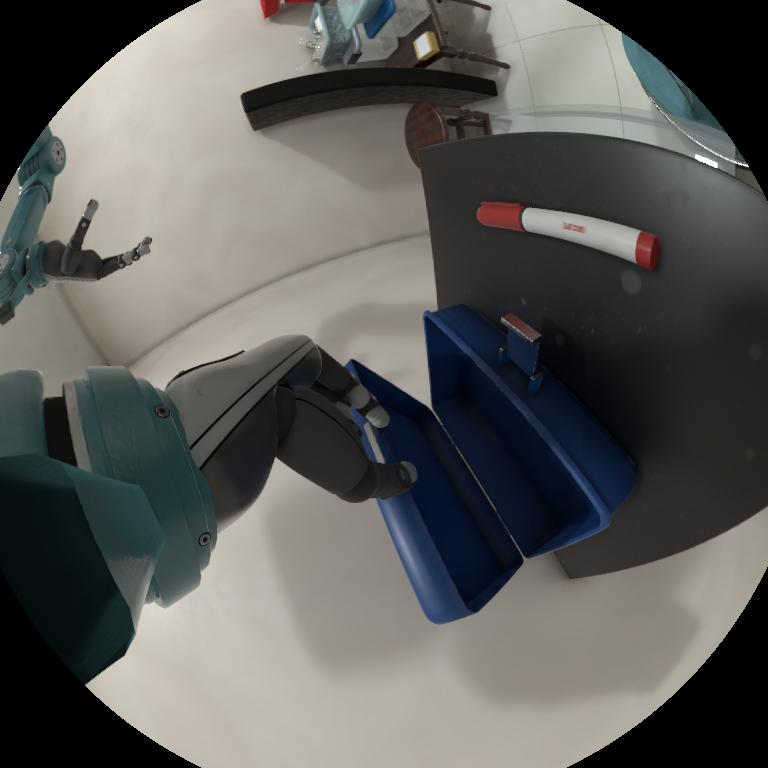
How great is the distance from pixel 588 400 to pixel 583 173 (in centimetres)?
15.0

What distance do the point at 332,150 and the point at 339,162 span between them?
0.074 meters

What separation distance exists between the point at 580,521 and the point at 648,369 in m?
0.154

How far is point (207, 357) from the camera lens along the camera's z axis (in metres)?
0.774

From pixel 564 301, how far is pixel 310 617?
1.449 ft

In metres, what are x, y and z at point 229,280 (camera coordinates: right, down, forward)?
(-0.786, -0.526, 1.066)

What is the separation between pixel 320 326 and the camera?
0.725 metres

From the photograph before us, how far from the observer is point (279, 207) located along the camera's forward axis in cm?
93.5

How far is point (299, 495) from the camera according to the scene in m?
0.372

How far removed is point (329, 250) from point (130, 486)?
4.482 ft

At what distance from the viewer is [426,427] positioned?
36.7cm

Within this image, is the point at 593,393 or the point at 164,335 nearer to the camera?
the point at 593,393

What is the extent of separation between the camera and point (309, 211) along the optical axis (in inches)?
39.42

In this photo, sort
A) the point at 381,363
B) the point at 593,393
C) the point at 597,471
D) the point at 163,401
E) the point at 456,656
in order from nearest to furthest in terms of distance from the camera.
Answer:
the point at 163,401 → the point at 597,471 → the point at 593,393 → the point at 456,656 → the point at 381,363

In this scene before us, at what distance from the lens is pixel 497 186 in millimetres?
139

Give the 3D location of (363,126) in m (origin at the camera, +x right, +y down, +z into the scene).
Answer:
(-0.097, -1.223, 0.773)

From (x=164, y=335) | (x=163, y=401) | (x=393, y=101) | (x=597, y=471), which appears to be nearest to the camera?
(x=163, y=401)

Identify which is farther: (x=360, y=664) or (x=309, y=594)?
(x=309, y=594)

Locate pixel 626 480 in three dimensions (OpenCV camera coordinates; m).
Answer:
(0.150, 0.060, 0.099)

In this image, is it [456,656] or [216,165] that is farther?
[216,165]

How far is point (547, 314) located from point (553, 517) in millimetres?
222

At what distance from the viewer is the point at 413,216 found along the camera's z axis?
1179mm

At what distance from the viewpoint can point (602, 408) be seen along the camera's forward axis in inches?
5.23
